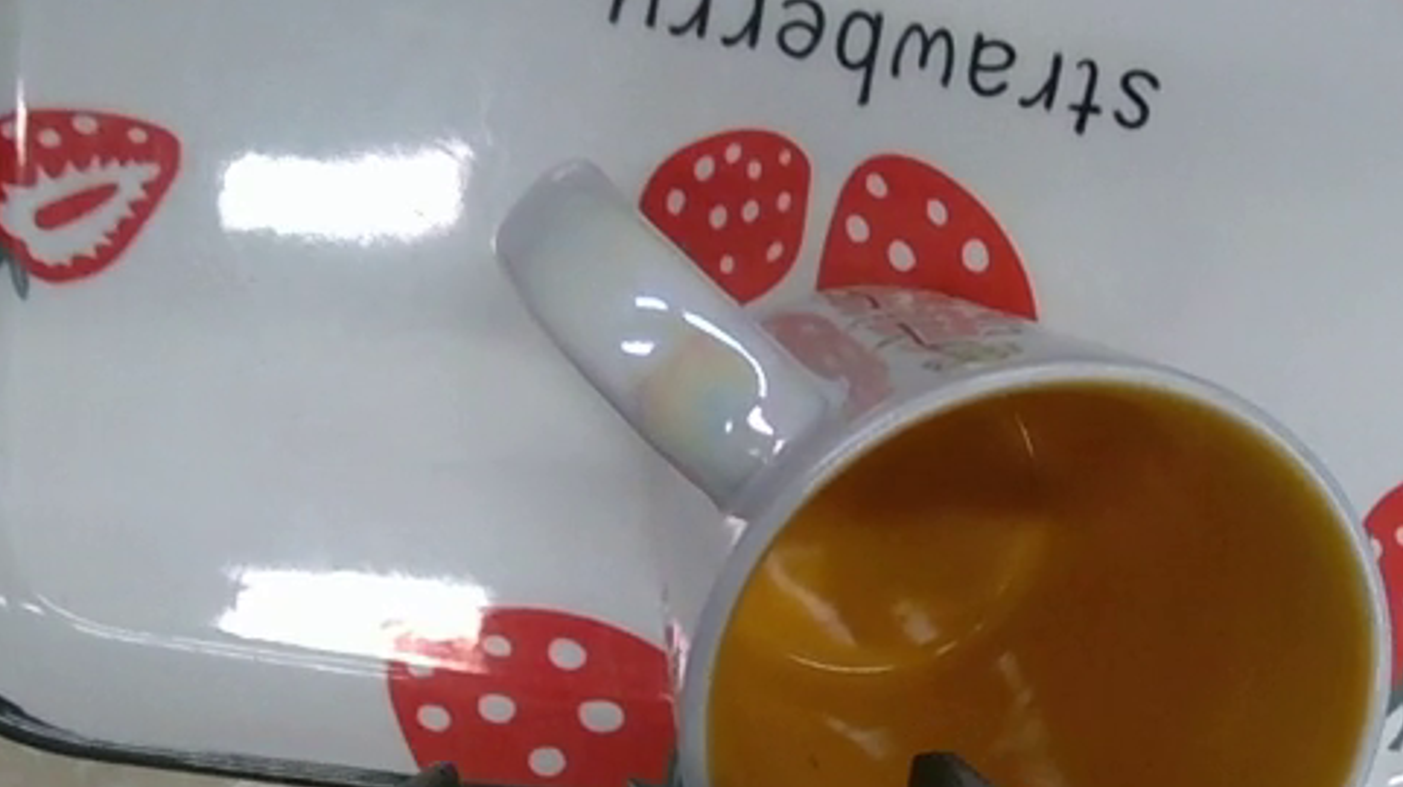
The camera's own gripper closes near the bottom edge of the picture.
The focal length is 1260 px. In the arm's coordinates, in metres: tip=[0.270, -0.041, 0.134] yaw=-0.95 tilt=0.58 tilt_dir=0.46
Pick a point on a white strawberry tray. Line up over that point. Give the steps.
White strawberry tray: pixel (1322, 115)
Where the gripper would land: (661, 543)
Offset right in the picture: about 0.134 m
Offset up in the picture: about 0.087 m
Picture right, in the arm's axes = (cos(yaw), sin(yaw)) = (cos(-0.95), sin(-0.95)) = (0.582, -0.813)
Picture up, in the arm's axes = (-sin(yaw), cos(yaw)) = (0.813, 0.582)
Move = offset right * picture right + offset up * picture up = 0.134 * (0.582, -0.813) + 0.087 * (0.813, 0.582) = (0.149, -0.058) m
Goal = tip + move = (0.270, -0.041) + (0.149, -0.058) = (0.419, -0.099) m
Length of the move = sqrt(0.149^2 + (-0.058)^2) = 0.160 m
Already lined up (within 0.02 m)? 0.160 >= 0.02, so no
